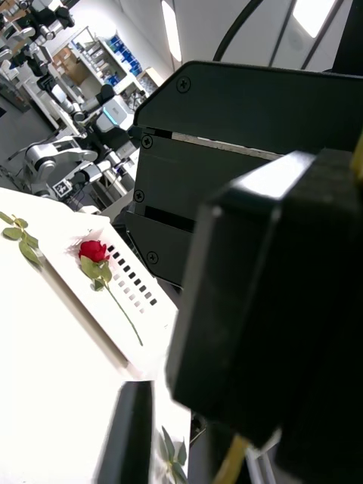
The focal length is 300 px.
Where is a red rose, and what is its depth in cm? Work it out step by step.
Location: (94, 251)
Opposite edges: (79, 251), (105, 251)
Apparent size = 105 − 79 = 26 px
Real size ≈ 6.6 cm
Distance = focal length × real size ÷ apparent size = 300 × 6.6 ÷ 26 = 76.2 cm
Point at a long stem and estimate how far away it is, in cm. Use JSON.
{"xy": [107, 286], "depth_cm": 80.0}
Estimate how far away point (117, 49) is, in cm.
554.0
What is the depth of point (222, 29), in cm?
360.5
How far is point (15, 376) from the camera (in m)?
0.377
